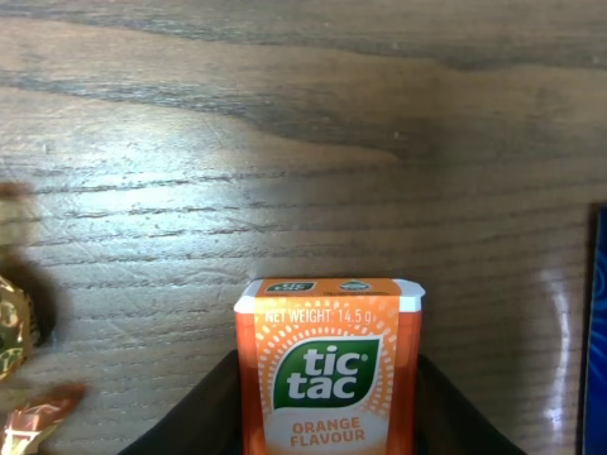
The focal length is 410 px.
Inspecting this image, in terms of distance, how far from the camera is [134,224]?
93 mm

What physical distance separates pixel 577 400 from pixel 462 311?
0.138 ft

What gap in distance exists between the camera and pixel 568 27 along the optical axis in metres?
0.093

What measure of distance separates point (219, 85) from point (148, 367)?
0.067 m

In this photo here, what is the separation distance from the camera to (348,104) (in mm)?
92

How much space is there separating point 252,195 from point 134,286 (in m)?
0.034

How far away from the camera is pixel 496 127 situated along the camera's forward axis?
0.312ft

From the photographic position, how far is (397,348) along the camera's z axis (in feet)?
0.257

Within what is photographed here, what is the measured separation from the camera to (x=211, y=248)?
95 millimetres

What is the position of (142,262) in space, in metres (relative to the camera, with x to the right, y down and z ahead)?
(-0.036, 0.008, 0.094)

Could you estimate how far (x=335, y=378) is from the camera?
3.07 inches

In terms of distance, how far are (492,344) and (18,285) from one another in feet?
0.373

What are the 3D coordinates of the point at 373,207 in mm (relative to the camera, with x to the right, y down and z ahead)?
(17, -5, 96)

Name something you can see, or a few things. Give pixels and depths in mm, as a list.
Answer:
- orange candy box [329, 367]: 78 mm

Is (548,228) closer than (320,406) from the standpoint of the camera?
No

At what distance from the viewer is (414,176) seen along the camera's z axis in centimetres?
9.6

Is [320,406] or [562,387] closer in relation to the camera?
[320,406]
